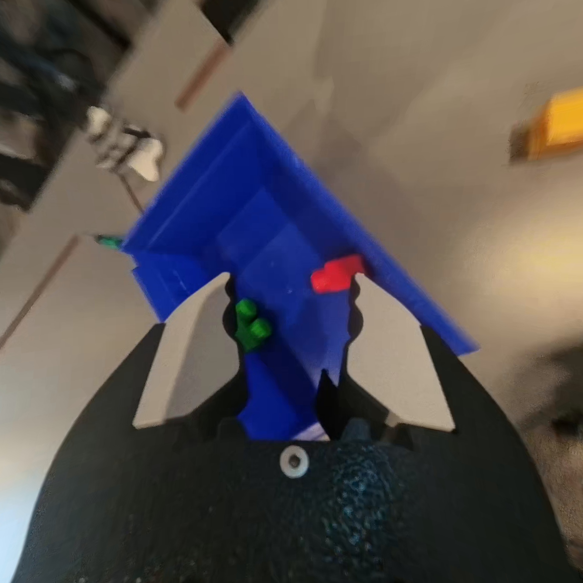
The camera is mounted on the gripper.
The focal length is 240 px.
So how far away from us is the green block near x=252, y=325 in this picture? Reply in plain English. The green block near x=252, y=325 is at a depth of 29.9 centimetres.
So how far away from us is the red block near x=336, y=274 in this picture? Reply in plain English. The red block near x=336, y=274 is at a depth of 25.3 centimetres.
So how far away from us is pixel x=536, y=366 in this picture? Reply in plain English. Pixel x=536, y=366 is at a depth of 22.0 centimetres.
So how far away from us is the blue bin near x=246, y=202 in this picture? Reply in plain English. The blue bin near x=246, y=202 is at a depth of 33.0 centimetres.
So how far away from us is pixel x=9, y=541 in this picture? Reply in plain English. Pixel x=9, y=541 is at a depth of 58.6 centimetres.
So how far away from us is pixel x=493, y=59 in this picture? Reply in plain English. Pixel x=493, y=59 is at a depth of 23.3 centimetres.
